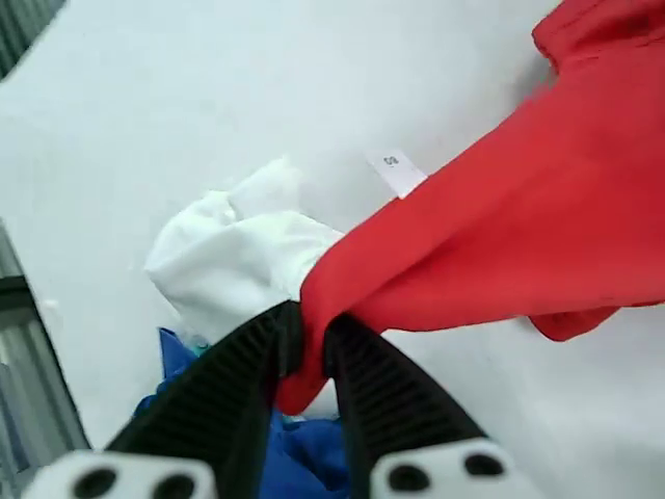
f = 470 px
Of the blue cloth seen at (301, 468) and the crumpled white garment seen at (234, 255), the camera is closer to the blue cloth.
Between the point at (181, 140) and the point at (278, 288), the one more in the foreground is the point at (278, 288).
By my estimate, the point at (646, 360) is 25.7 cm from the camera.
The small white label seen at (395, 173) has a depth from the camera of 30.1 cm.
The distance from the camera to the point at (280, 154) is 33.8 cm.
